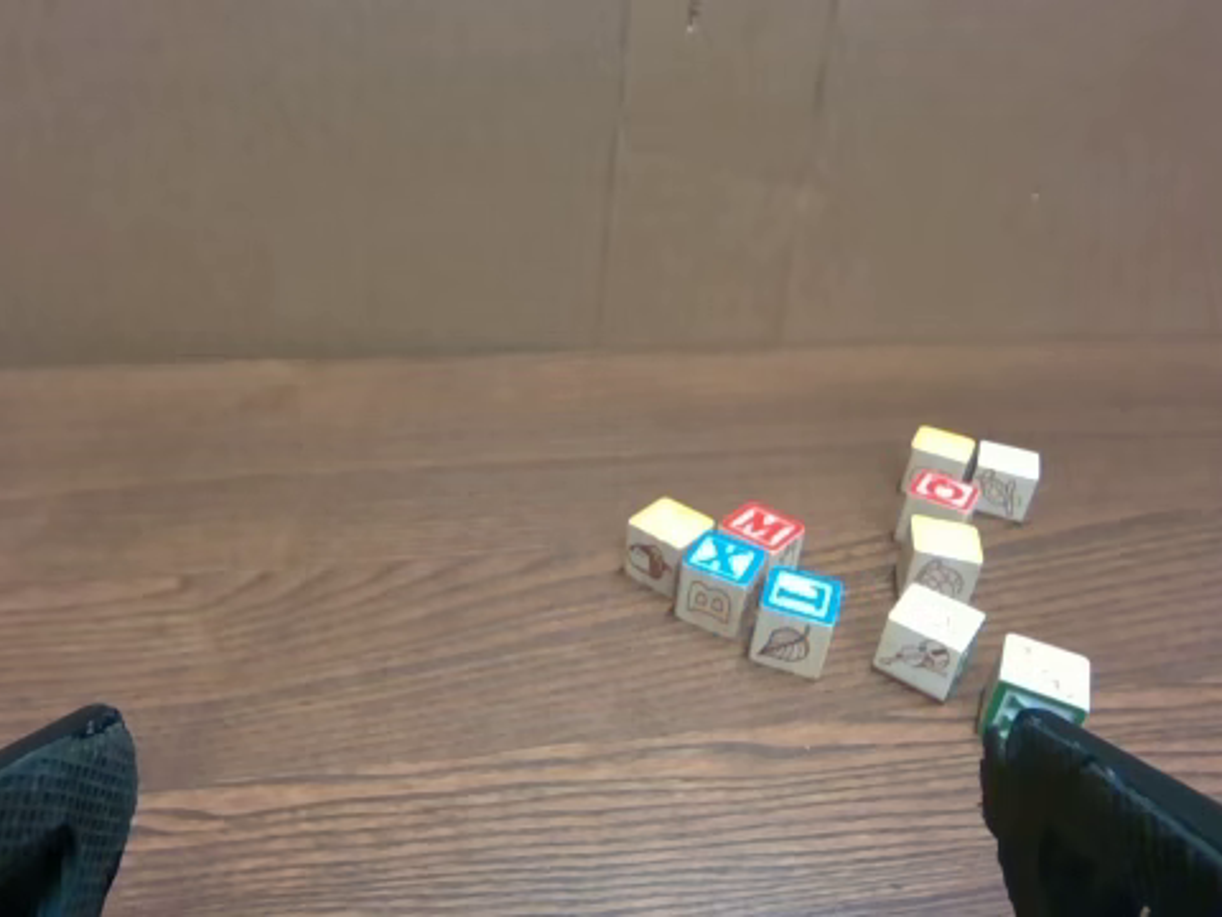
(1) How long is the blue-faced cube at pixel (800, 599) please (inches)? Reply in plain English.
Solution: The estimate for the length of the blue-faced cube at pixel (800, 599) is 1.6 inches.
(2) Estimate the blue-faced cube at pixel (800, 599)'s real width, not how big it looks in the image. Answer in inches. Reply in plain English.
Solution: From the image, the width of the blue-faced cube at pixel (800, 599) is estimated at 1.1 inches.
